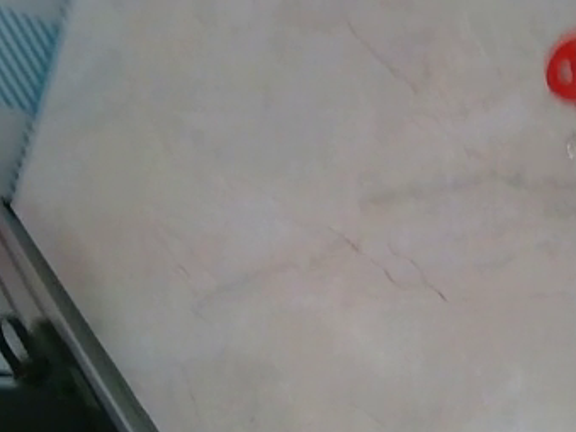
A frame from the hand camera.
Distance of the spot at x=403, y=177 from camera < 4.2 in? No
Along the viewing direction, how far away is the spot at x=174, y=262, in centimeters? 38 cm or so.
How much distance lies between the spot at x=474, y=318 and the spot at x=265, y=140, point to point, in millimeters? Roughly 154 mm in a straight line.
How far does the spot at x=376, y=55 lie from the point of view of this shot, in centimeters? Approximately 28 cm.
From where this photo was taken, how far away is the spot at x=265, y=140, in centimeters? It's about 33 cm away.
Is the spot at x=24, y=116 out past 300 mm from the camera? Yes
